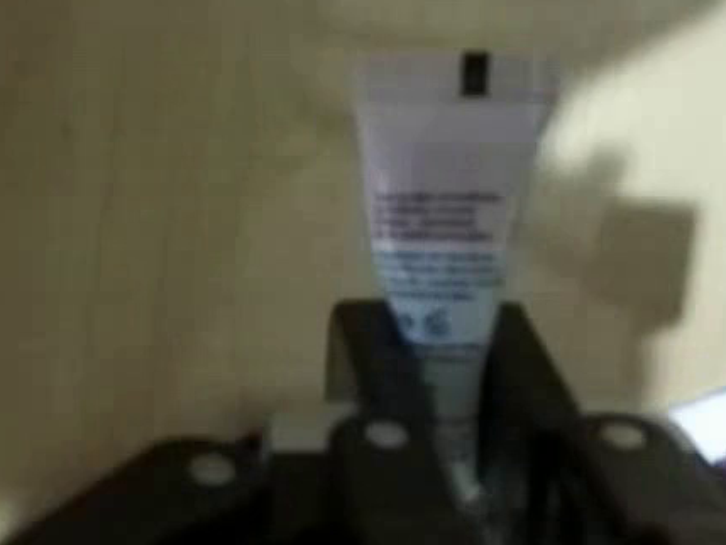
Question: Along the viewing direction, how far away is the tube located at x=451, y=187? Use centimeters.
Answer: Around 15.6 centimeters.

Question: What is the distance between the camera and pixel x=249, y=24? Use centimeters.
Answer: 22.9 centimeters from the camera.

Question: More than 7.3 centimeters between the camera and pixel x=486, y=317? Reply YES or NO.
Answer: YES

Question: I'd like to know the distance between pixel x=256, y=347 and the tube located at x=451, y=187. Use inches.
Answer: ~4.1 inches

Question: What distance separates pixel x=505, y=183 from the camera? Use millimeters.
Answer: Pixel x=505, y=183 sits about 156 millimeters away.

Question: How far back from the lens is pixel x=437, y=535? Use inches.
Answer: It's about 4.1 inches away.

